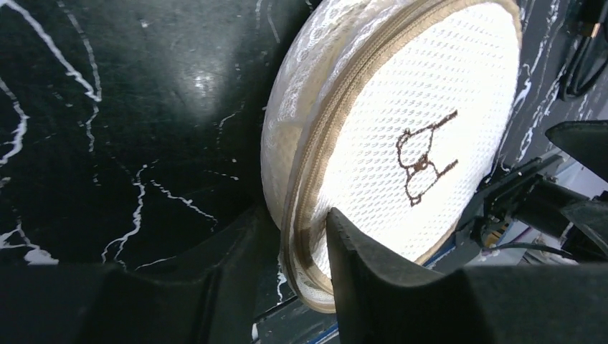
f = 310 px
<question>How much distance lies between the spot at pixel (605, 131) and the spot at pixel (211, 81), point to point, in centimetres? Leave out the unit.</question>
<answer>23.1</answer>
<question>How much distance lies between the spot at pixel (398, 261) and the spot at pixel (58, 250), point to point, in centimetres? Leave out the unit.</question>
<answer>11.1</answer>
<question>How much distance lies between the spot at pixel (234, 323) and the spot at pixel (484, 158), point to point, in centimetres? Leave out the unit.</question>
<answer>18.5</answer>
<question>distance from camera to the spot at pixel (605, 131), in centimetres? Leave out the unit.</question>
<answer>18.6</answer>
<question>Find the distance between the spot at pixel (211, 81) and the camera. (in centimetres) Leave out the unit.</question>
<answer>11.0</answer>
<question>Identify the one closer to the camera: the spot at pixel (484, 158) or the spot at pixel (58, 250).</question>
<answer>spot at pixel (58, 250)</answer>
